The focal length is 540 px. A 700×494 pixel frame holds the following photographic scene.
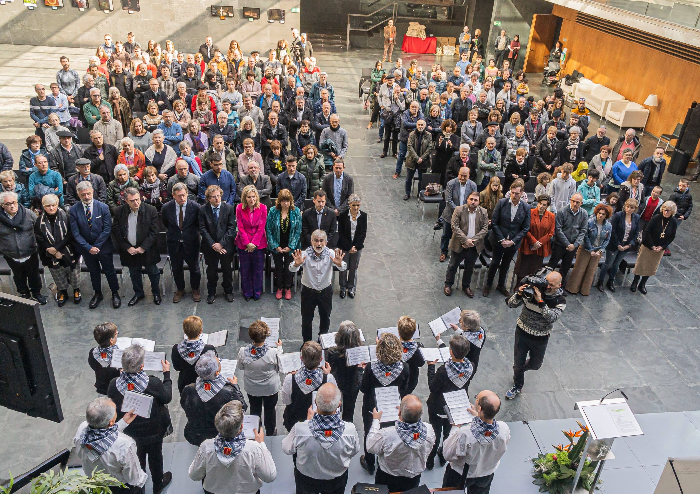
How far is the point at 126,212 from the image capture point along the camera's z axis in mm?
6965

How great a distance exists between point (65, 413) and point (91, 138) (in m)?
4.84

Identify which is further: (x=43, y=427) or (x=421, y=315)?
(x=421, y=315)

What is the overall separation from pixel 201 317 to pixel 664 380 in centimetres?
599

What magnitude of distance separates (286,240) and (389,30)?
18.8 meters

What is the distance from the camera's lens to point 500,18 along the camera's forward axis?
78.0 ft

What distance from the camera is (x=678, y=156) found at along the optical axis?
13.3 metres

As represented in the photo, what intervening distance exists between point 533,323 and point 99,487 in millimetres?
4501

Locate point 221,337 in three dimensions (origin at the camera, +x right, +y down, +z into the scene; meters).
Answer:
(-1.18, 0.83, 4.94)

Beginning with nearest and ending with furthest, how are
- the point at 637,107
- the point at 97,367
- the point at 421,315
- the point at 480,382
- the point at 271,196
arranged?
the point at 97,367
the point at 480,382
the point at 421,315
the point at 271,196
the point at 637,107

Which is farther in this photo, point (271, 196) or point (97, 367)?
point (271, 196)

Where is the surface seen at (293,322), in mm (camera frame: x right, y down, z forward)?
(-758, 1023, 7270)

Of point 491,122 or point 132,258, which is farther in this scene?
point 491,122

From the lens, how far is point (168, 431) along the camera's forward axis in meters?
4.98

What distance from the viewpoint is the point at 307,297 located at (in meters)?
6.46

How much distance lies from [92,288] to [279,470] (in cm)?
433

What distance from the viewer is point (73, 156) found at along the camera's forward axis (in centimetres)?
871

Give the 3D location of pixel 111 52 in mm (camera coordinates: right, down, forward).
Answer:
(-6943, -5673, 15664)

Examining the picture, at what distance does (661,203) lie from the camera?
8688 millimetres

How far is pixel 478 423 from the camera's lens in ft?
13.1

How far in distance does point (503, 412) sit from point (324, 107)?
7775mm

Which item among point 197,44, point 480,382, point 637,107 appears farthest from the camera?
point 197,44

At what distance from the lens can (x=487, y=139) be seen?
970 cm
